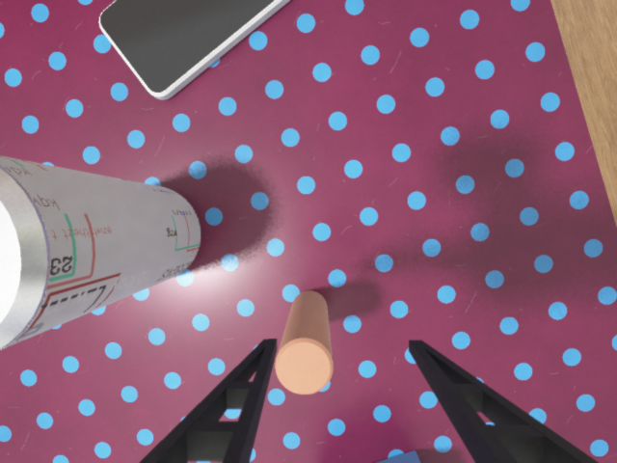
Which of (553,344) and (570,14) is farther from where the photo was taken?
(570,14)

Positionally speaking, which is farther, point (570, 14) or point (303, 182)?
point (570, 14)

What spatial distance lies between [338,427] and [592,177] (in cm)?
24.5

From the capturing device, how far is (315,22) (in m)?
0.195

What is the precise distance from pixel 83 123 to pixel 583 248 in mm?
355

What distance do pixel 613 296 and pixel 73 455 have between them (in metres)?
0.402

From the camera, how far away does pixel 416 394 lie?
205 millimetres

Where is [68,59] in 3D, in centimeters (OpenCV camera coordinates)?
(-16.6, -11.9, 20.1)

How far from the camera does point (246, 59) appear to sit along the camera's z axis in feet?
0.648

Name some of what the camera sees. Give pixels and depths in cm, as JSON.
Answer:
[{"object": "can", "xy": [83, 243], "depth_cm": 10.0}, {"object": "cylinder", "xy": [306, 346], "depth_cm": 12.3}]

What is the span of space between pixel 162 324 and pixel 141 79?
169mm

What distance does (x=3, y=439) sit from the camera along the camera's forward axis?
217 mm

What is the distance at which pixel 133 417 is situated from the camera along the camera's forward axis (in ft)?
0.699

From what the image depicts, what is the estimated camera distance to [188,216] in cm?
18.6

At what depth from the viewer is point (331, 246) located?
0.202 m

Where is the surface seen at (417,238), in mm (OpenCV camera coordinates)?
(75, 5, 200)

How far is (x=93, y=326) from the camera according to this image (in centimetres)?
21.1
